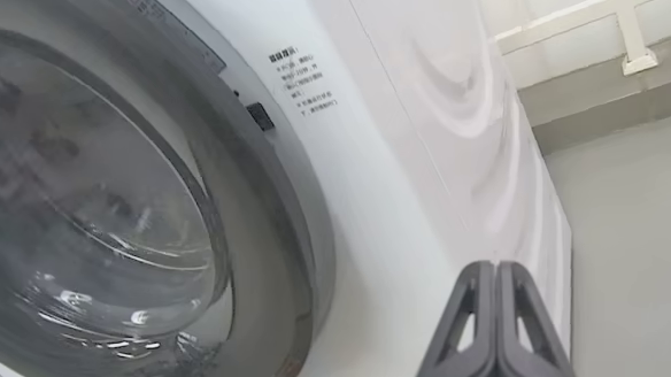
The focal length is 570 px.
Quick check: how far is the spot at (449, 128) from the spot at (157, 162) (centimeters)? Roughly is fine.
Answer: 23 centimetres
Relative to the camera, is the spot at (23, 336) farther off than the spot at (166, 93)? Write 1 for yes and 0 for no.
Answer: 1
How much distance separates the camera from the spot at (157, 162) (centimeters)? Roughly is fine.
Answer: 46 centimetres
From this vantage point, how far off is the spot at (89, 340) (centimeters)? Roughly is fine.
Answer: 62 centimetres
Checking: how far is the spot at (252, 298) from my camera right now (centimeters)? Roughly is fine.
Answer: 47 centimetres
